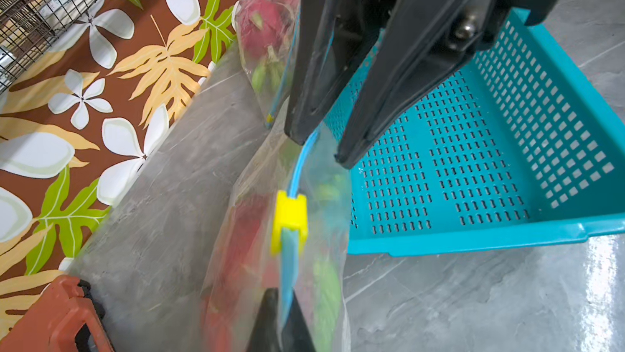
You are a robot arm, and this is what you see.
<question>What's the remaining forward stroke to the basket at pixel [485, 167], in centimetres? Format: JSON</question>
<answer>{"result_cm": 24.3}</answer>
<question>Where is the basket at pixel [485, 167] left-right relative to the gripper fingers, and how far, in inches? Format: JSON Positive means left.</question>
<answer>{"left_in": -10.4}</answer>
